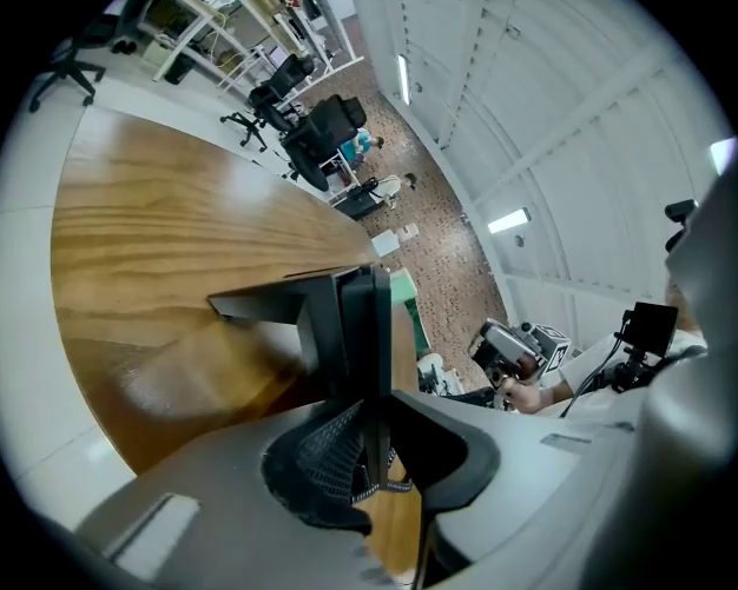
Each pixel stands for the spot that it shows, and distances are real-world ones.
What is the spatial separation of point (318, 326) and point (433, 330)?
140.92 inches

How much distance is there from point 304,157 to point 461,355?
400.1 cm

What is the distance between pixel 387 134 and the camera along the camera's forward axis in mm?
2833

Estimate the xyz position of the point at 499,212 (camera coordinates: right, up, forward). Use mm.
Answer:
(2220, 1418, 2497)

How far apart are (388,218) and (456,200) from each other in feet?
4.446

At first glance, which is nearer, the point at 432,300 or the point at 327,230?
the point at 327,230

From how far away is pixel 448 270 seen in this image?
10.415 feet

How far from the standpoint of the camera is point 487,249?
299.8 cm

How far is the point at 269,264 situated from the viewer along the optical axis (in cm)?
16.6

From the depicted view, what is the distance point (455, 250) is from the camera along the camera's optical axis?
3104 millimetres

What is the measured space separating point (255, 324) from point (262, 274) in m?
0.053

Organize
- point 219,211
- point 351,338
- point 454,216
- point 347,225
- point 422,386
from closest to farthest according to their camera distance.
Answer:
point 351,338 < point 219,211 < point 347,225 < point 422,386 < point 454,216

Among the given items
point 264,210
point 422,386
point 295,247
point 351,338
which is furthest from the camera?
point 422,386

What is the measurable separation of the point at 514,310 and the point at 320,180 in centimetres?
405.1

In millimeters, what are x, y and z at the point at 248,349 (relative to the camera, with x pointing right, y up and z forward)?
(-86, -38, 109)

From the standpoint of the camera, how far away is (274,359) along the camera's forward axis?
0.126 meters

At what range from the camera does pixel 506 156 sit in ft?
5.604

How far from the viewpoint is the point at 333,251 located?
1.127ft

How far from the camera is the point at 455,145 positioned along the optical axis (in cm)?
250.0

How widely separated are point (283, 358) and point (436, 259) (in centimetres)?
339.9

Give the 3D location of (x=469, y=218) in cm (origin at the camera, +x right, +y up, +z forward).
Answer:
(189.2, 144.8, 295.1)

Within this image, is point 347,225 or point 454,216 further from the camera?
point 454,216

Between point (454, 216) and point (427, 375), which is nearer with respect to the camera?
point (427, 375)
